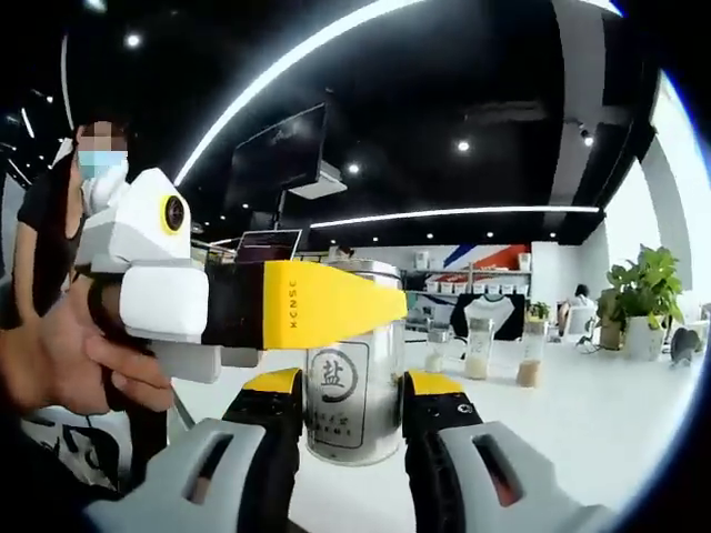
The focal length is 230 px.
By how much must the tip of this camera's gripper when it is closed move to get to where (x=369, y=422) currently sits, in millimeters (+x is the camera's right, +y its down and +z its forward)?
(-5, 8, -47)

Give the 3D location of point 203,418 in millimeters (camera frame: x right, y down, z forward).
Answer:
(-135, 137, 148)

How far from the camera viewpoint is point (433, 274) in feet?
17.708

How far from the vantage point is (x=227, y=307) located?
0.061 meters

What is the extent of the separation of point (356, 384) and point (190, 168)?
4.199 m

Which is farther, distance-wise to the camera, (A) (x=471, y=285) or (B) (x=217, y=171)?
(A) (x=471, y=285)

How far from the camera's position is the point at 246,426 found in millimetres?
58

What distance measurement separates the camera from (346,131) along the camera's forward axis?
2.775 meters

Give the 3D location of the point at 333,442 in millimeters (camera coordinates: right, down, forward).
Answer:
(-8, 75, 80)

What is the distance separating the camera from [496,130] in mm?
2069

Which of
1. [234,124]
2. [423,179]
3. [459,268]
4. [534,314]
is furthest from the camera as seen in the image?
[459,268]

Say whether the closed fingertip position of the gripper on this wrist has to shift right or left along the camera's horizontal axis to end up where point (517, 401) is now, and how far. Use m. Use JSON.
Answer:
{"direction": "right", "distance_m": 0.232}

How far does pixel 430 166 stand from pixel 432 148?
39.6 cm

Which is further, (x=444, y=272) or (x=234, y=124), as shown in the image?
(x=444, y=272)

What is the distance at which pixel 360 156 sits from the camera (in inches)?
128.13

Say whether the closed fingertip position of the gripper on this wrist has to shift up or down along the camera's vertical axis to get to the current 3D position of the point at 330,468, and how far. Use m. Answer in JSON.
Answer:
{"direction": "down", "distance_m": 0.095}

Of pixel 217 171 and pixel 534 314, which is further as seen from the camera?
pixel 217 171

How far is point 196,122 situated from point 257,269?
382.1cm

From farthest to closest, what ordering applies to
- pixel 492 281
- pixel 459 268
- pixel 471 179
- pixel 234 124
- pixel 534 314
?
pixel 459 268 → pixel 492 281 → pixel 471 179 → pixel 234 124 → pixel 534 314

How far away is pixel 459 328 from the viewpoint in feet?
3.971

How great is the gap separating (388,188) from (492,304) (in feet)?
10.705

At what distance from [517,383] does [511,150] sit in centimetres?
315.3

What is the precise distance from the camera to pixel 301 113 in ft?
2.547

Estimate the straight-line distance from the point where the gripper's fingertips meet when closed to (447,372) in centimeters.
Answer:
38.6

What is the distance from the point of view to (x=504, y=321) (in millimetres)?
1013

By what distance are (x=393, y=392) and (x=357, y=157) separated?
3625 mm

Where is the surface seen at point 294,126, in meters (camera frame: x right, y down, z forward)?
(-0.228, -0.554, 0.788)
